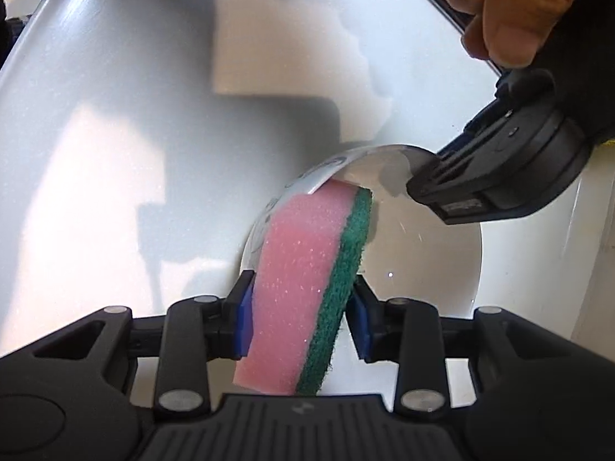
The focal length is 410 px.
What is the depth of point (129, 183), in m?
0.198
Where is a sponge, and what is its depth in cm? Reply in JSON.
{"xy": [315, 239], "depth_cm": 11.3}
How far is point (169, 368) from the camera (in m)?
0.067
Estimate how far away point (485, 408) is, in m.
0.052
